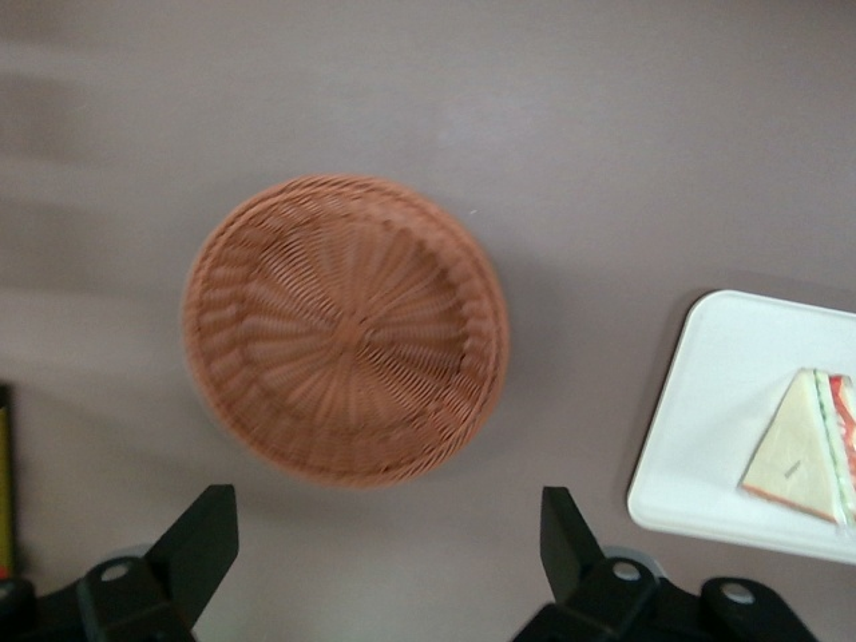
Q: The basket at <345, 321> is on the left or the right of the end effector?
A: left
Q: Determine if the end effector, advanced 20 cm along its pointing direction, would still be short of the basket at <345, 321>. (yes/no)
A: Yes.
